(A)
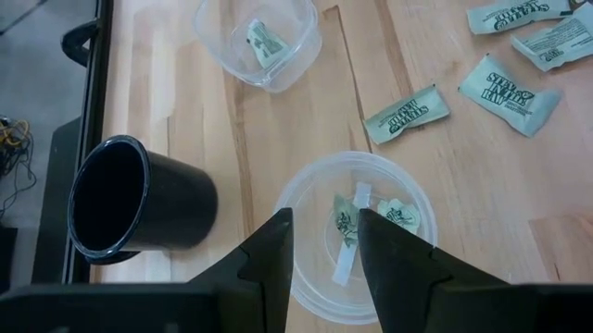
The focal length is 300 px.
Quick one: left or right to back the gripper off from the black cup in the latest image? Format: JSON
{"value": "right"}
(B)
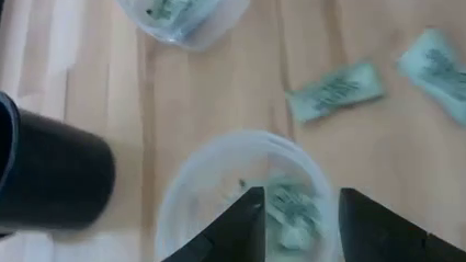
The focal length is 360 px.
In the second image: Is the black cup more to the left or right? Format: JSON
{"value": "left"}
